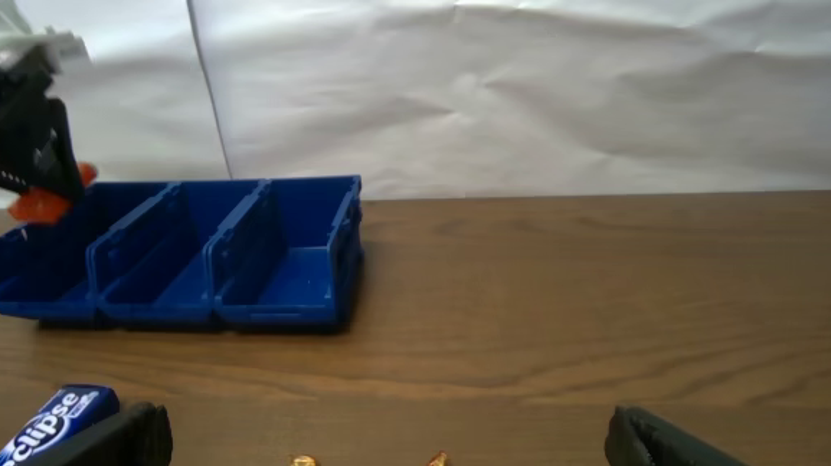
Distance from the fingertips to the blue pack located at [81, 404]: 28.9 centimeters.
